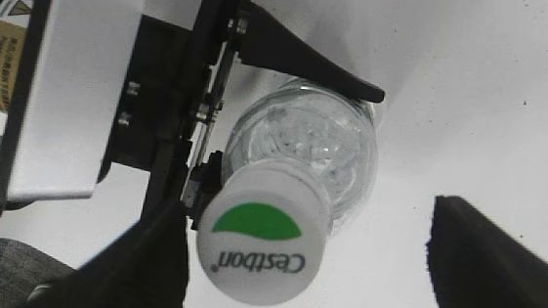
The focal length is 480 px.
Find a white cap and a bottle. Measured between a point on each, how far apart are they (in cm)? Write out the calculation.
White cap: at (264, 229), depth ≈ 11.2 cm
Bottle: at (317, 161), depth ≈ 17.0 cm
Gap in the image plane ≈ 1.8 cm
Depth gap = 17.0 − 11.2 = 5.8 cm
Distance = √(gap in the image plane² + depth gap²) = √(1.8² + 5.8²) = 6.1 cm
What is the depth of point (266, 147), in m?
0.17
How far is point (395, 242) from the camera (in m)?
0.30
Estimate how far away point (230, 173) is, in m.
0.17
